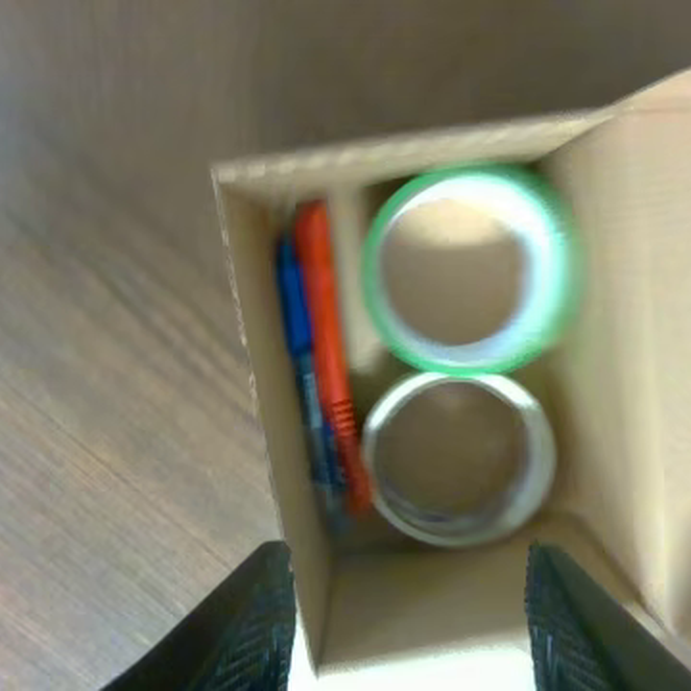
Q1. In the camera image, if the gripper moves a little to the right, is it moving away from or toward the pens @ (323, 357)?
Options: toward | away from
A1. away from

Q2. Horizontally speaking, is the pens @ (323, 357) between the grey roll @ (457, 524) and the left edge of the image?
Options: yes | no
A2. yes

Q3. If the grey roll @ (457, 524) were dragged vertically to the bottom of the photo, would the bottom-right quarter contain it?
Options: no | yes
A3. yes

